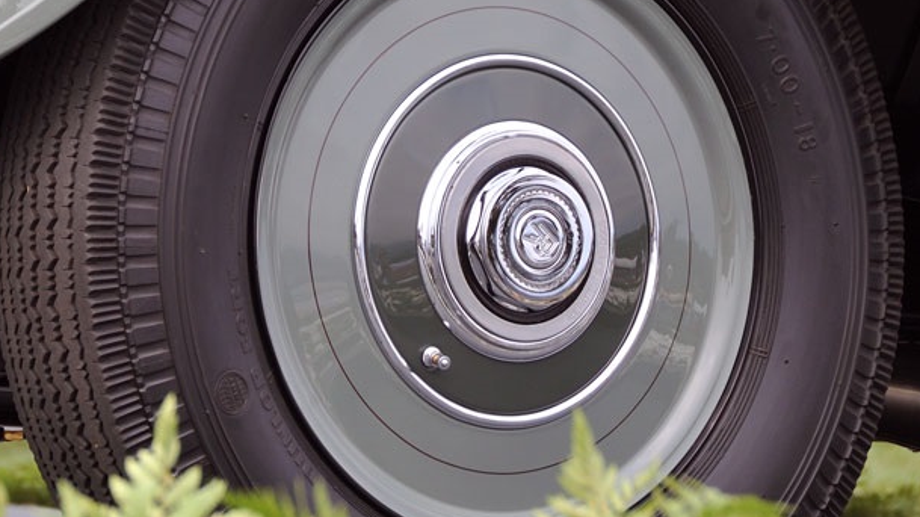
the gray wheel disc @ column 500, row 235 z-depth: 188 cm.
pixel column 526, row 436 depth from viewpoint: 192 cm.
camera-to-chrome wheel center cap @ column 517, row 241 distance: 188 cm.
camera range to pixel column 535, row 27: 196 cm.
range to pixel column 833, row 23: 201 cm.
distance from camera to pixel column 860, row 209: 200 cm.
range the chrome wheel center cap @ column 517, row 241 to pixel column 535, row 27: 19 cm.
